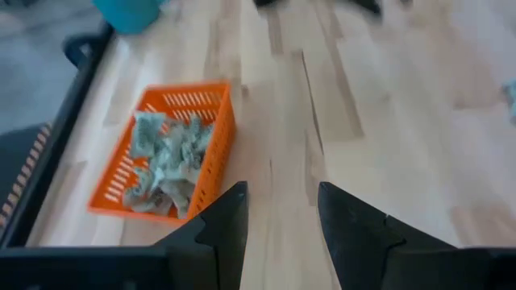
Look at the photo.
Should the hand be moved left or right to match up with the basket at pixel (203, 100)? Confirmed: left.
